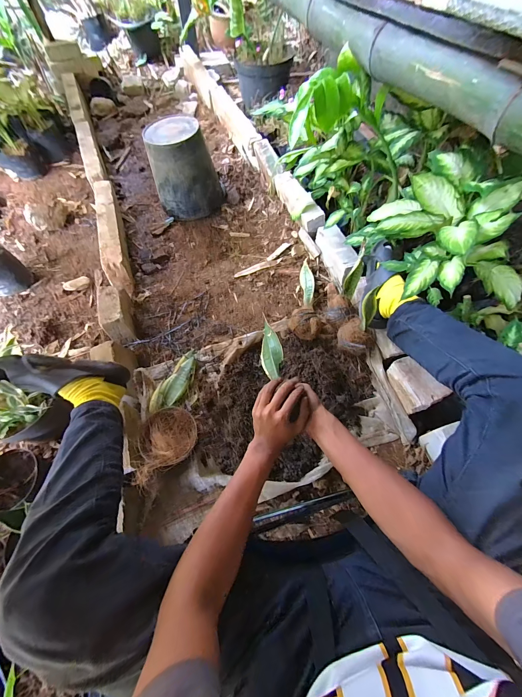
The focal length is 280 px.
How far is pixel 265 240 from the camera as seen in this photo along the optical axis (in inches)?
51.12

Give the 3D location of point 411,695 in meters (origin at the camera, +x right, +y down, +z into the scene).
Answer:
(0.143, 0.329, 0.264)

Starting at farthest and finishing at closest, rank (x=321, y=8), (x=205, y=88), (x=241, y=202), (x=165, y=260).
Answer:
(x=205, y=88) → (x=241, y=202) → (x=165, y=260) → (x=321, y=8)

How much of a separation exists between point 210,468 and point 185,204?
45.93 inches

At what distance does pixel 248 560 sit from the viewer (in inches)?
16.65

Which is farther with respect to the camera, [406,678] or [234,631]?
[234,631]

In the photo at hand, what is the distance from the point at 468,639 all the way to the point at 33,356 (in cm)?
90.4

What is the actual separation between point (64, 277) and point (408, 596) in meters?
1.492

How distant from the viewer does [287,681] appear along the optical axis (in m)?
0.338

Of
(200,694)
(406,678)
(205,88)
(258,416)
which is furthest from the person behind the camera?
(205,88)

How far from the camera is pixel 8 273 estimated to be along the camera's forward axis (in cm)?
109.8

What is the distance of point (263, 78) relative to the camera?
1722 millimetres

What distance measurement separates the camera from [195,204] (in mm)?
1325

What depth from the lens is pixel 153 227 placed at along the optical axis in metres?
1.345

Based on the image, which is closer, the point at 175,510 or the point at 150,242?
the point at 175,510

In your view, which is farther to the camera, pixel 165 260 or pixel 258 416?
pixel 165 260

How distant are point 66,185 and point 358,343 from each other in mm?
1853

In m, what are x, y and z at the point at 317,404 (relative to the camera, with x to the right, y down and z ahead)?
(0.107, 0.106, 0.528)

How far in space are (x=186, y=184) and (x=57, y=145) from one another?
1.062m

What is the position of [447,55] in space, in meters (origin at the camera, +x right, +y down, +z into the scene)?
(0.273, -0.429, 0.408)

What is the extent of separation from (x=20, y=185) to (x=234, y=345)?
1.711 meters

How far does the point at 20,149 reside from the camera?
1.481 m

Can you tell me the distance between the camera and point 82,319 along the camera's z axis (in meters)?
1.113
